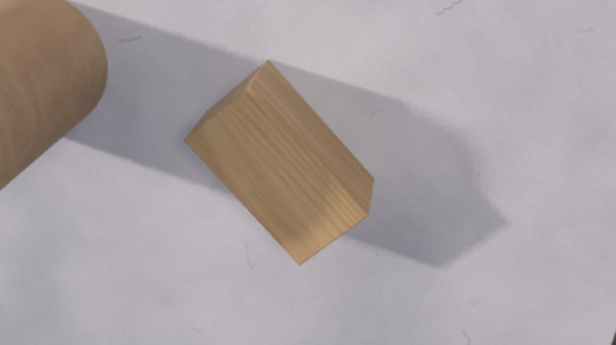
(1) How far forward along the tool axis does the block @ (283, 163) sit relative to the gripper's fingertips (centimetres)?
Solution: 9.6 centimetres
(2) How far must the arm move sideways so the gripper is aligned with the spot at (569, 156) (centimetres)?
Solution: Right: 8.1 centimetres
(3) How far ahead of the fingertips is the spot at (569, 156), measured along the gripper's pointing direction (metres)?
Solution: 0.109 metres
